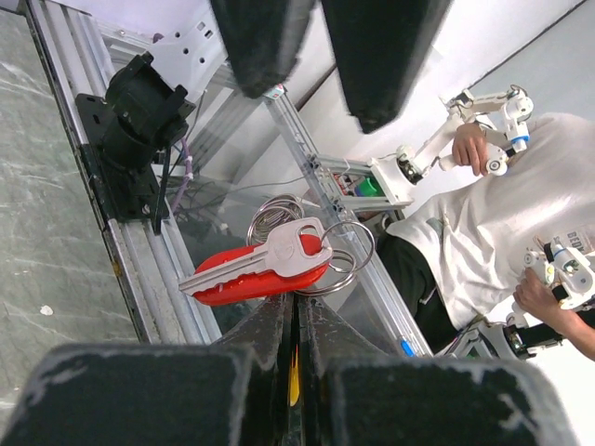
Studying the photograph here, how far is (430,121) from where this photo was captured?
7.705 feet

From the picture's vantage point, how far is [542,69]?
1.960 meters

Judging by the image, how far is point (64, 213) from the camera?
39.7 centimetres

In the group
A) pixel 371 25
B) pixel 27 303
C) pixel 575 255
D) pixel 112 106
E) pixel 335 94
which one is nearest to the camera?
pixel 371 25

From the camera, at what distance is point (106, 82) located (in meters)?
0.537

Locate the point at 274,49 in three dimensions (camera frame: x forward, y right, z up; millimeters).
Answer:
(69, -4, 33)

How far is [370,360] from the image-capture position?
0.034 meters

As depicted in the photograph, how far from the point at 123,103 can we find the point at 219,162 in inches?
30.38

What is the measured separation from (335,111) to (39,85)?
1254 mm

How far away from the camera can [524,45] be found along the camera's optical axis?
2012 mm

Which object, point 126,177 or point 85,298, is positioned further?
point 126,177

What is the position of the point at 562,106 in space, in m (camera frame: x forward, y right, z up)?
(1.892, 1.396, 0.624)

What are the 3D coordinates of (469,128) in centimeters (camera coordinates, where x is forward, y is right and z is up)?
(92.3, 43.8, 24.6)

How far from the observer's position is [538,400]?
0.102 feet

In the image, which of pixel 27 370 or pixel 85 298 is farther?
pixel 85 298

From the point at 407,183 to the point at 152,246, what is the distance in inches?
30.33

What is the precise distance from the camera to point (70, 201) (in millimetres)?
408

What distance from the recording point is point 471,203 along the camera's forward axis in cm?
101.4

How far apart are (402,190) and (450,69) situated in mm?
1184

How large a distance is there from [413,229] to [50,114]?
848 millimetres

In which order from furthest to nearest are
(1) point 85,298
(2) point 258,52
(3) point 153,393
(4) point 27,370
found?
(1) point 85,298 > (4) point 27,370 > (2) point 258,52 > (3) point 153,393

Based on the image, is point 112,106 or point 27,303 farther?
point 112,106

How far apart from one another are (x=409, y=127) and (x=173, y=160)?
6.509 feet
